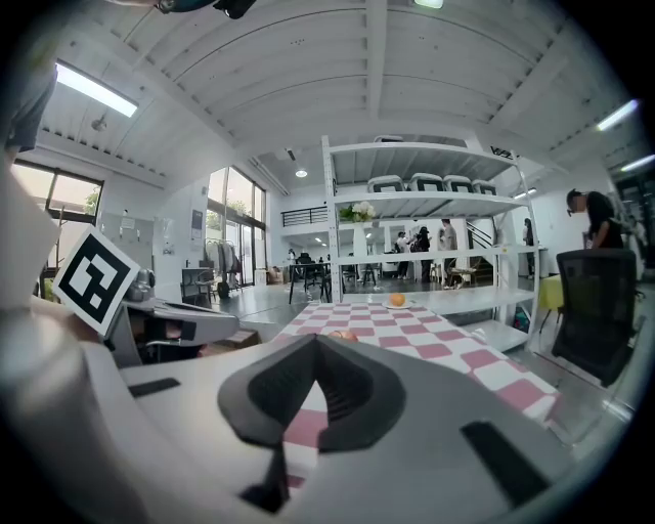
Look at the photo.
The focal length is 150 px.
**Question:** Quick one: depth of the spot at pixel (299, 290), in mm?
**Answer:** approximately 3985 mm

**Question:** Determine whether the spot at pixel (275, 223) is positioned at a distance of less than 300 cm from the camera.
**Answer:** nope

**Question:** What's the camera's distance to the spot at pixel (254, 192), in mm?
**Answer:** approximately 5620 mm

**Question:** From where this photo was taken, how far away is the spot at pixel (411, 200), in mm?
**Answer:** approximately 1042 mm

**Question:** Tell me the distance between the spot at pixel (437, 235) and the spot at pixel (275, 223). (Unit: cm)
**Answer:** approximately 601.5 cm

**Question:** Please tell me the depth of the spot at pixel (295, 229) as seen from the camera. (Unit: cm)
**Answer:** approximately 640.1 cm

